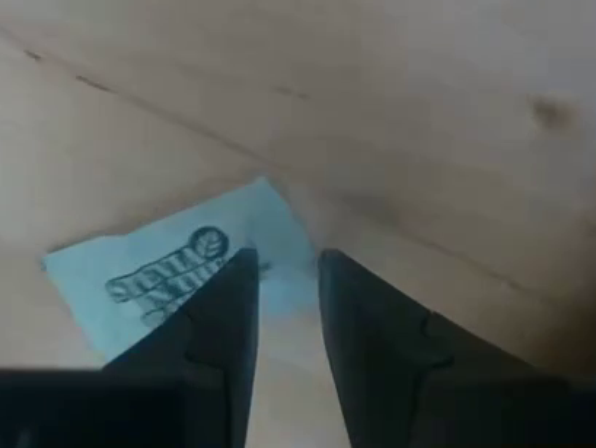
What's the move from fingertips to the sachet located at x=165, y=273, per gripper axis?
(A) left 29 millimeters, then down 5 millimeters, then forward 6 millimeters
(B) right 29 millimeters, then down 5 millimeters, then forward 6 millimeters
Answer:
(A) left 29 millimeters, then down 5 millimeters, then forward 6 millimeters
